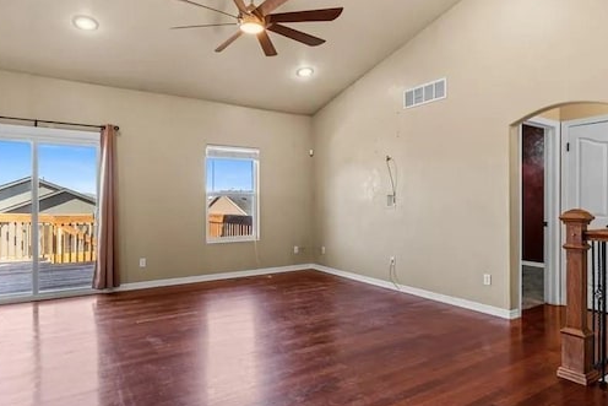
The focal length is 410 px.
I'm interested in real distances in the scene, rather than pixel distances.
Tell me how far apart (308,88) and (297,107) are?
26.1 inches

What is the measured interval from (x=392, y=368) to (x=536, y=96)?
2.95 meters

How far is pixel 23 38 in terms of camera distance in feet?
13.9

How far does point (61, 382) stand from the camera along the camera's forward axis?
284cm

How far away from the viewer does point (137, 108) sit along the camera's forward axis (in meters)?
5.66

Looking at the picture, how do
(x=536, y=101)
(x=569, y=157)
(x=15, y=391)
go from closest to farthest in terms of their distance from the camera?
(x=15, y=391)
(x=536, y=101)
(x=569, y=157)

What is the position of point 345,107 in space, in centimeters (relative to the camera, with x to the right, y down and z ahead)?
(66, -155, 648)

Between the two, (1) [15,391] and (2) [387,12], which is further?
(2) [387,12]

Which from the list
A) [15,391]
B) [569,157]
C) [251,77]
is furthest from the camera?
[251,77]

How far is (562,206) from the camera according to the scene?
16.1ft

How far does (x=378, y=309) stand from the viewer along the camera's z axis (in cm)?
465

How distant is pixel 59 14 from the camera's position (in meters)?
3.91

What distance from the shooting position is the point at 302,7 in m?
4.28

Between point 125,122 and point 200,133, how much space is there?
3.55 ft

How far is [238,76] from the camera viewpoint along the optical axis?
18.6ft

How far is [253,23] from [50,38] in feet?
8.17

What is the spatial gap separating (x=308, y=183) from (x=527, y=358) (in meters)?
4.67

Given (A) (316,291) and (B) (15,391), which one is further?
(A) (316,291)

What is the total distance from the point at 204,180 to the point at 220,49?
8.66 ft

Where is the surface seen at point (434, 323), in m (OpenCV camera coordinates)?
(1.31, 1.20, 4.18)

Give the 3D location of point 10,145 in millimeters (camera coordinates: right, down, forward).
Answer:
(-3659, -722, 4951)

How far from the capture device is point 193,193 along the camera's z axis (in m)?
6.12

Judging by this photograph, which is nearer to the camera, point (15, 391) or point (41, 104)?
point (15, 391)
